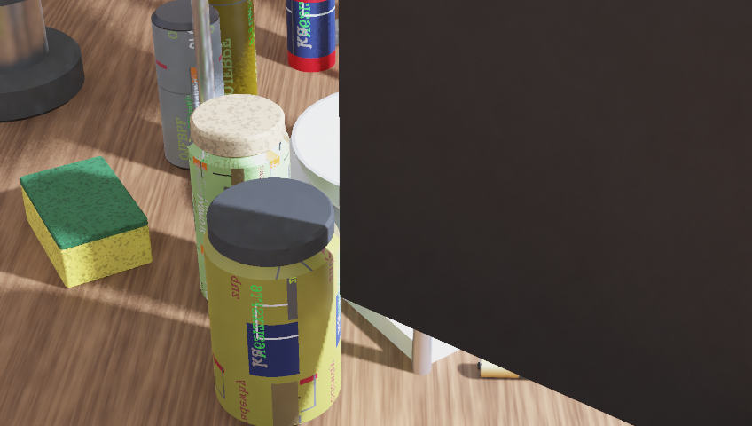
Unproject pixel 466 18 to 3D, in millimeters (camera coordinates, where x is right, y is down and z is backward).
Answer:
(41, -89, -532)

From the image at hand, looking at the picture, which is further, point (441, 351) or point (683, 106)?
point (441, 351)

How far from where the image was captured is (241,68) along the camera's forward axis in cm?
103.0

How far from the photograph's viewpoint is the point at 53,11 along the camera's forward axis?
122.4 centimetres

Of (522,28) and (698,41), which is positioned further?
(522,28)

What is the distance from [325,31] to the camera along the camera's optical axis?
3.603 ft

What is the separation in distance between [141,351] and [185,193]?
0.192m

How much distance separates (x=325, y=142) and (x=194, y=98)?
0.110m

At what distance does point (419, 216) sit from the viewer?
608 millimetres

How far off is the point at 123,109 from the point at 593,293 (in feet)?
1.986

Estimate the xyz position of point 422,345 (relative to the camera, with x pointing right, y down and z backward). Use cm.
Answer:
(3.0, 8.6, -74.9)

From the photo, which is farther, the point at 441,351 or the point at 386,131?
the point at 441,351

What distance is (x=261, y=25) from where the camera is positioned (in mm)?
1202

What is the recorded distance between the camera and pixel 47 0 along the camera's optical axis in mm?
1246

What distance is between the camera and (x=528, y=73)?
0.526 metres

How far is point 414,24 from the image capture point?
1.806 feet

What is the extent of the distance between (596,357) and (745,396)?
0.075 meters
